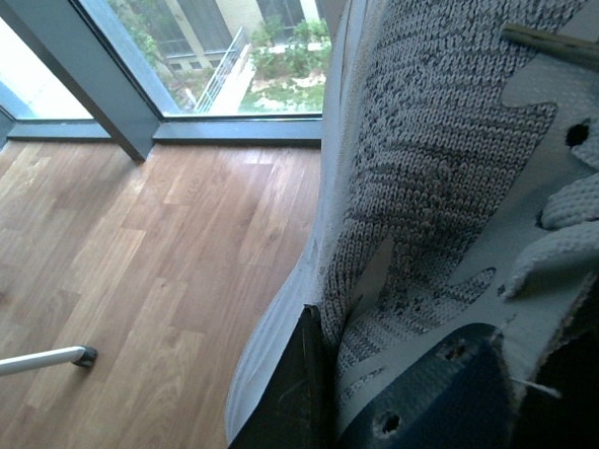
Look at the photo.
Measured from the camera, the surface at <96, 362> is 36.8 inches away.
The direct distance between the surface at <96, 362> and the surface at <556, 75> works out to 42.0 inches.
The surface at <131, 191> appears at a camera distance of 49.6 inches.
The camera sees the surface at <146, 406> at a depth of 32.9 inches.
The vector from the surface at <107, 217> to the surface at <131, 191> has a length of 4.3 inches.
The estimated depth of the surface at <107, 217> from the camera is 48.1 inches.
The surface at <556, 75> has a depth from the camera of 2.9 inches.
